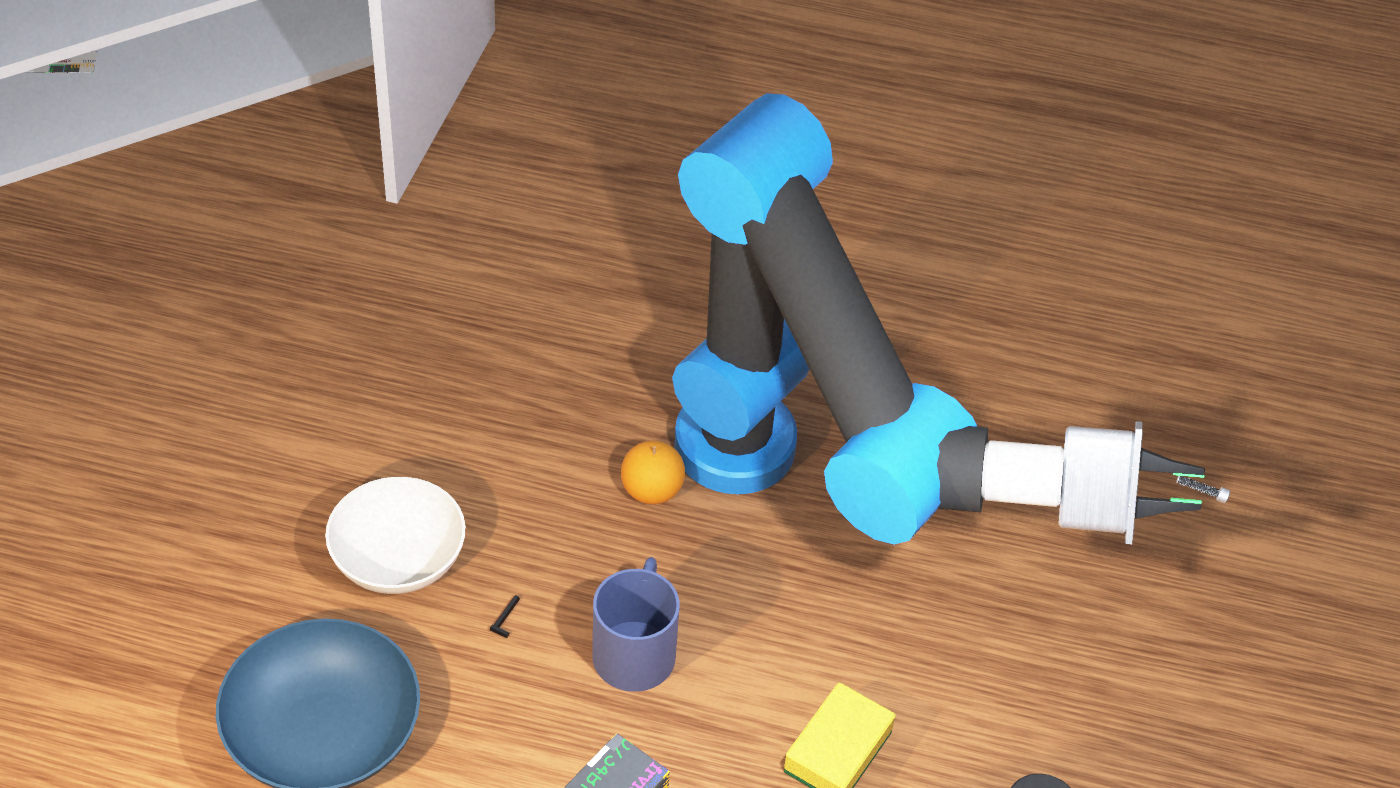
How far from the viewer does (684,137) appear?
2509 mm

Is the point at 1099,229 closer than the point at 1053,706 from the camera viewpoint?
No

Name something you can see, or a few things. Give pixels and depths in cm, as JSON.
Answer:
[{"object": "bowl", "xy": [318, 705], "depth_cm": 195.4}, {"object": "sponge", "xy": [839, 740], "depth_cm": 192.4}]

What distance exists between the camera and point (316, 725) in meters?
1.940

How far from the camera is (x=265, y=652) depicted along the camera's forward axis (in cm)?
195.6

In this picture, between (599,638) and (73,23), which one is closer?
(599,638)

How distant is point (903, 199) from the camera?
2.456 m

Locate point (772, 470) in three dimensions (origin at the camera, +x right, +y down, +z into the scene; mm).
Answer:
(75, 79, 2135)

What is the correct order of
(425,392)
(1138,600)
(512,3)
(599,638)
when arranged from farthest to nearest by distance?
(512,3)
(425,392)
(1138,600)
(599,638)

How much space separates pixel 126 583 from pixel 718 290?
656mm

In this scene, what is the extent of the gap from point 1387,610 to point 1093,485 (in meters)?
0.505

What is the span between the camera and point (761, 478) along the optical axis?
213.5 centimetres

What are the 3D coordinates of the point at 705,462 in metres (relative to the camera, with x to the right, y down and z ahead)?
(0.006, 0.071, 2.132)

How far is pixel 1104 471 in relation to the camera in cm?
176.6

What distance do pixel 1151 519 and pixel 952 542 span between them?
0.710ft

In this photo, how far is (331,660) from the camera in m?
1.976

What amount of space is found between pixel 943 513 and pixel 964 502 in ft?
1.215

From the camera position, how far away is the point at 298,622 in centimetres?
196.3
